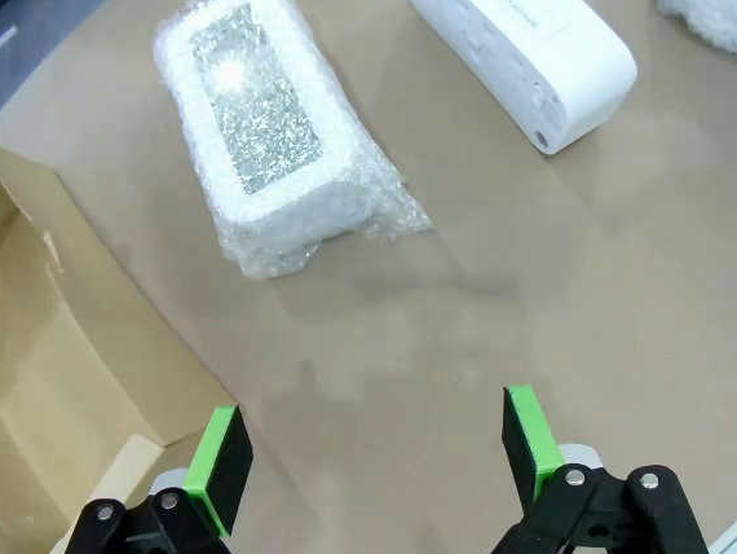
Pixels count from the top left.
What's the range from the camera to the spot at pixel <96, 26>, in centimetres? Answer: 30.8 centimetres
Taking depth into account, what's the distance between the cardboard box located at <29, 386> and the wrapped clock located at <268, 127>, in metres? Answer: 0.267 metres
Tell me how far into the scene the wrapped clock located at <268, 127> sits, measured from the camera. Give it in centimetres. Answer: 20.9 centimetres
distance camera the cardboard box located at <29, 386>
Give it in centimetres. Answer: 28.1 centimetres
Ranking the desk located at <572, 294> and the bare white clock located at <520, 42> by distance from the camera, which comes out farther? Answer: the desk
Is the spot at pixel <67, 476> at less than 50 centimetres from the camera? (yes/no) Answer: yes
